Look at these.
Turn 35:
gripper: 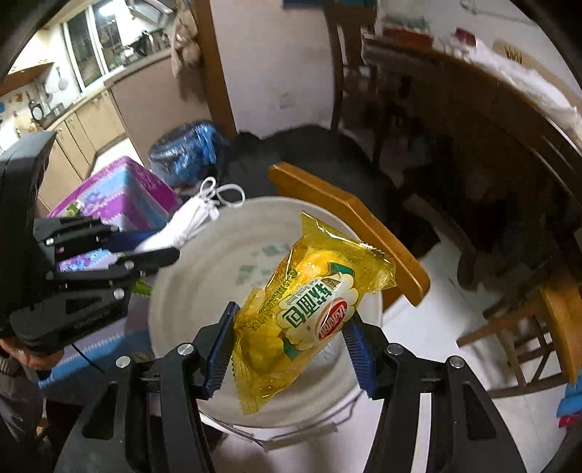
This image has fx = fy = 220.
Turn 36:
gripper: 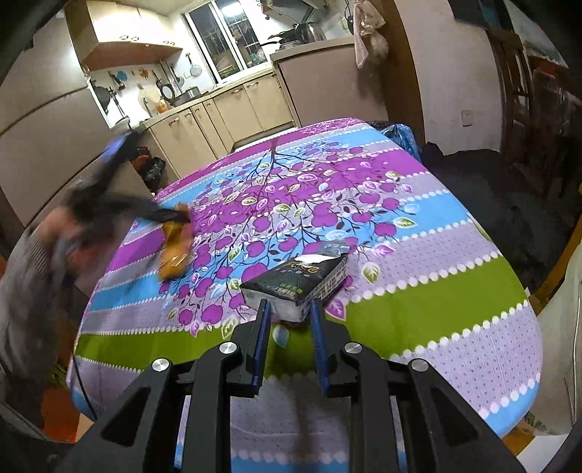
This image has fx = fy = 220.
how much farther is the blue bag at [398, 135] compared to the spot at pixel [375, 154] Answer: by 0.451 m
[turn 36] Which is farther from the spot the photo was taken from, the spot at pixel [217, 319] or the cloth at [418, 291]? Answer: It would be the spot at pixel [217, 319].
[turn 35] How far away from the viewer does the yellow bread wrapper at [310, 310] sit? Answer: It's 0.096 m away.
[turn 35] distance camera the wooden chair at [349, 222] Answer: Estimated at 0.279 m.
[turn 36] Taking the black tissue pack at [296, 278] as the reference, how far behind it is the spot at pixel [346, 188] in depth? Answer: 0.112 m behind.
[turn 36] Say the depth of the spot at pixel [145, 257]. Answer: I'd estimate 0.313 m.
